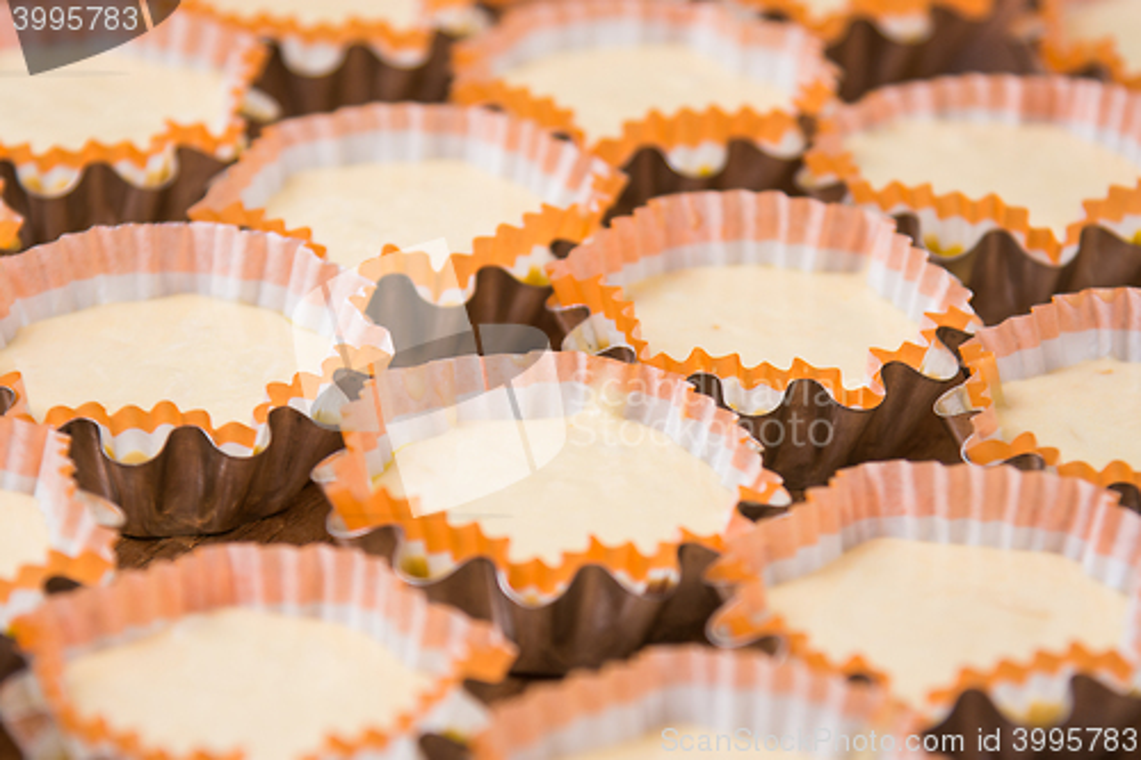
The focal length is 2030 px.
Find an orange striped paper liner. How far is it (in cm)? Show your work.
Pixel: (567, 375)
Edges: (316, 475), (758, 457)
Span in the image = √((758 − 316)² + (475 − 457)²) = 442 px
Real span ≈ 6.9 cm
Depth = focal length × real span / span in the image = 2030 × 6.9 / 442 = 31.7 cm
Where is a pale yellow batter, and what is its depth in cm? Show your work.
Pixel: (948, 608)
Edges: (770, 603), (1126, 608)
Span in the image = √((1126 − 770)² + (608 − 603)²) = 356 px
Real span ≈ 5.2 cm
Depth = focal length × real span / span in the image = 2030 × 5.2 / 356 = 29.7 cm
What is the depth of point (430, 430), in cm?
32.8
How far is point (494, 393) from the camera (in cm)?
33.1
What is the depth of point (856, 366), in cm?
34.6
